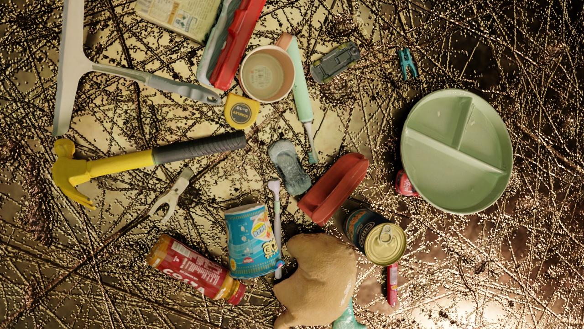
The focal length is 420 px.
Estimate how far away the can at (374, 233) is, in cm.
74.3
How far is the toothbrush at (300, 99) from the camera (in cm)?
72.4
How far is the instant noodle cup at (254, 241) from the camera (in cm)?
72.0
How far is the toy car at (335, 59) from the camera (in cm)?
71.6
